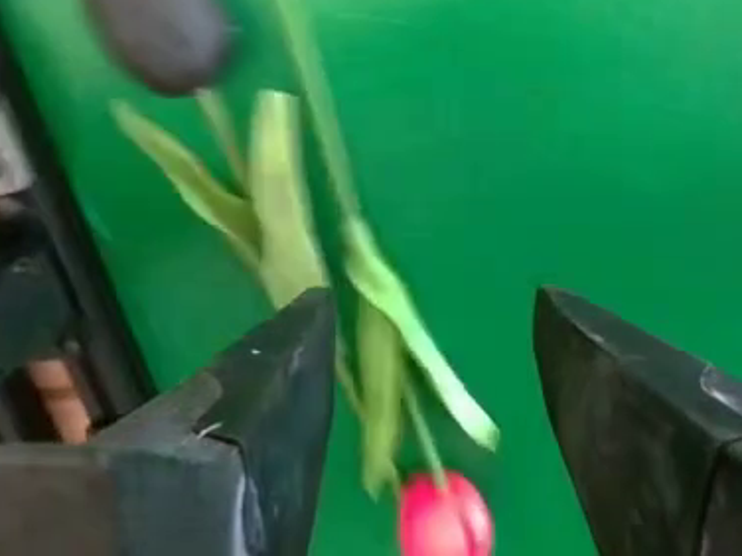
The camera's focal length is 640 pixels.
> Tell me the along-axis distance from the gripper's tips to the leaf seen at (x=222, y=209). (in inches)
4.2 in
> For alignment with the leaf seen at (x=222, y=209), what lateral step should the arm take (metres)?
0.062 m left
